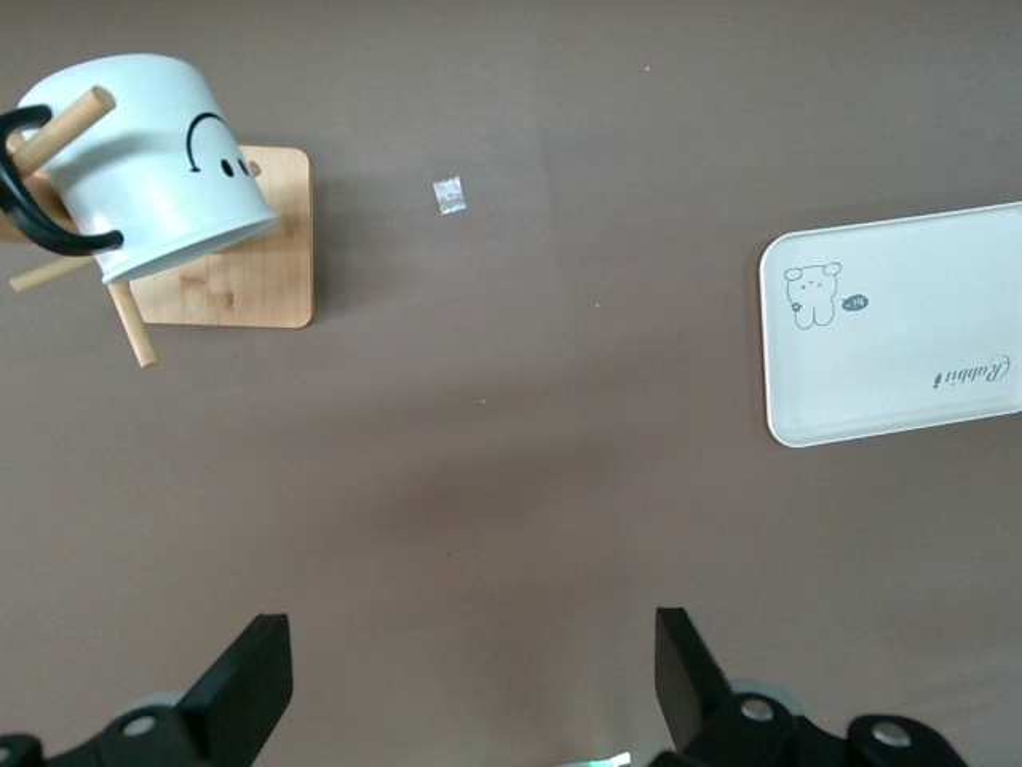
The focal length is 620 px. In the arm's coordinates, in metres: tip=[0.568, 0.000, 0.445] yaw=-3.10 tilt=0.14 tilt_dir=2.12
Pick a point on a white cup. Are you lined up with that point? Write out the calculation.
White cup: pixel (157, 174)
Going straight down, the gripper lands at: (473, 358)
Error right in the image ≈ -0.144 m
Error up in the image ≈ 0.138 m
Image right, in the arm's axes = (cos(yaw), sin(yaw)) = (cos(-3.10), sin(-3.10)) = (-0.999, -0.042)
Image up, in the arm's axes = (-sin(yaw), cos(yaw)) = (0.042, -0.999)
Move = error right × image right + error up × image up = -0.144 × (-0.999, -0.042) + 0.138 × (0.042, -0.999) = (0.150, -0.132) m
New position = tip + move = (0.568, 0.000) + (0.150, -0.132) = (0.718, -0.132) m
Distance to move = √(0.150² + (-0.132)²) = 0.200 m
Lined up (within 0.02 m)? 0.200 ≥ 0.02, so no
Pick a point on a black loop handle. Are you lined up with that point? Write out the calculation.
Black loop handle: pixel (19, 203)
Going straight down, the gripper lands at: (473, 358)
Error right in the image ≈ -0.187 m
Error up in the image ≈ 0.123 m
Image right, in the arm's axes = (cos(yaw), sin(yaw)) = (cos(-3.10), sin(-3.10)) = (-0.999, -0.042)
Image up, in the arm's axes = (-sin(yaw), cos(yaw)) = (0.042, -0.999)
Move = error right × image right + error up × image up = -0.187 × (-0.999, -0.042) + 0.123 × (0.042, -0.999) = (0.192, -0.115) m
New position = tip + move = (0.568, 0.000) + (0.192, -0.115) = (0.760, -0.115) m
Distance to move = √(0.192² + (-0.115)²) = 0.224 m
Lined up (within 0.02 m)? 0.224 ≥ 0.02, so no
